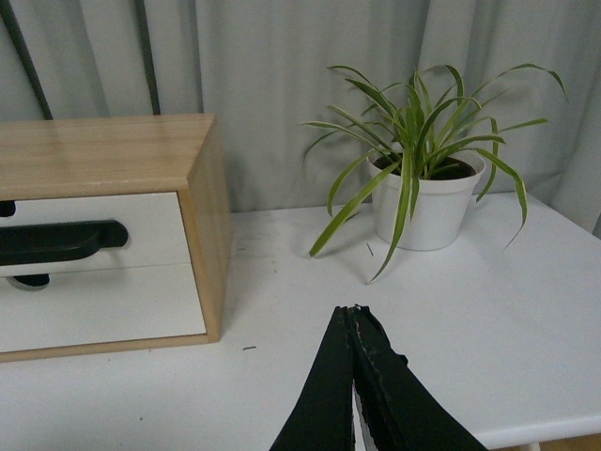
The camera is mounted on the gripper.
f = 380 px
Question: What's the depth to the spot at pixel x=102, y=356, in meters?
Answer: The depth is 0.436 m.

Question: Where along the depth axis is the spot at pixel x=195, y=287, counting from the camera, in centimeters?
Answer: Around 40.0 cm.

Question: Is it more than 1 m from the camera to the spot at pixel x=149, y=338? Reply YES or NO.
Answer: NO

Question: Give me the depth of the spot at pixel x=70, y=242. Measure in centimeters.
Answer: Close to 32.8 cm.

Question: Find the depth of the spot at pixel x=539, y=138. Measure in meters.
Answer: 0.695 m from the camera.

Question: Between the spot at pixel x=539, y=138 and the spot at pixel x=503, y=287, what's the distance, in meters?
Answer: Looks like 0.338 m.

